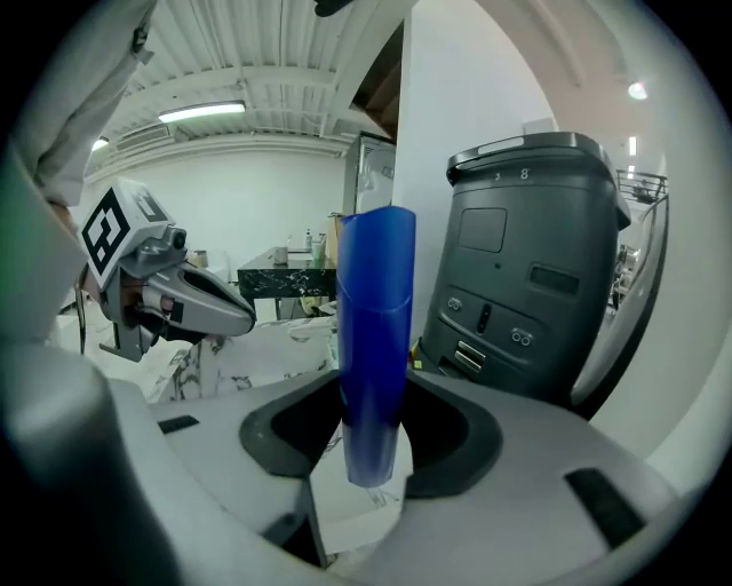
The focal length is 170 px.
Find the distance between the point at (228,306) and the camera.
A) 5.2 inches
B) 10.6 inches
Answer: A)
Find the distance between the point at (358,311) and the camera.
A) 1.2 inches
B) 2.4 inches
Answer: B)
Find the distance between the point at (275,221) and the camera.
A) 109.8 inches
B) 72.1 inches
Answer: A)
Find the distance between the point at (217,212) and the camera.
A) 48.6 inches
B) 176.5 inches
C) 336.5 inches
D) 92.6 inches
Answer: D)
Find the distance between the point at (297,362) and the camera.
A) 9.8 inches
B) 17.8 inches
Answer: B)
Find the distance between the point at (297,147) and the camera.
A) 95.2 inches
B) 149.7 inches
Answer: A)
